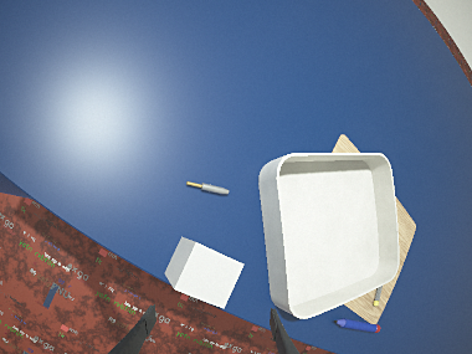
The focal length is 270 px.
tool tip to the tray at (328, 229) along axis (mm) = 207
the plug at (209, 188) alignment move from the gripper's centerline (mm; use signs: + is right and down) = -13, -72
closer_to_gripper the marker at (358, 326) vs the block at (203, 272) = block
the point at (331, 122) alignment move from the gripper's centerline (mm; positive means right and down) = 166, -170
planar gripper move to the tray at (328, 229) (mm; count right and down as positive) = 149, -12
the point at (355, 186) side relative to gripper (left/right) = right
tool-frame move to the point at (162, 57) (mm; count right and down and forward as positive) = -75, -236, 162
